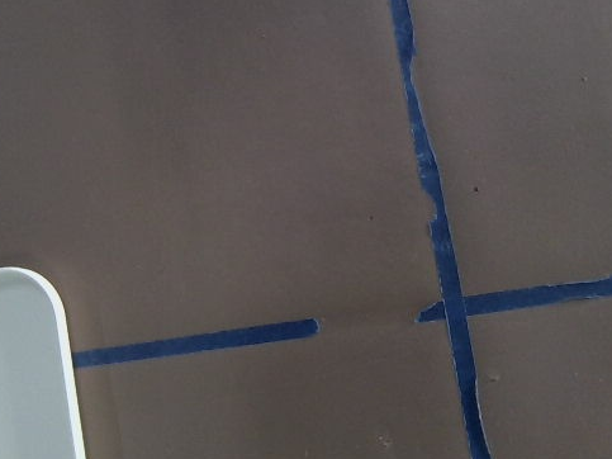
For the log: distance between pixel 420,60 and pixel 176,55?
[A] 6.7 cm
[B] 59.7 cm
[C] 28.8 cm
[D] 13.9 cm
D
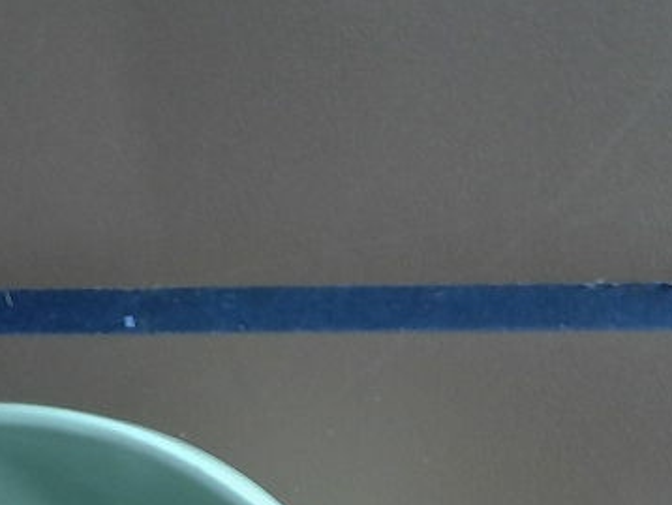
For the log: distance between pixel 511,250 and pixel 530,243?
0.4 cm
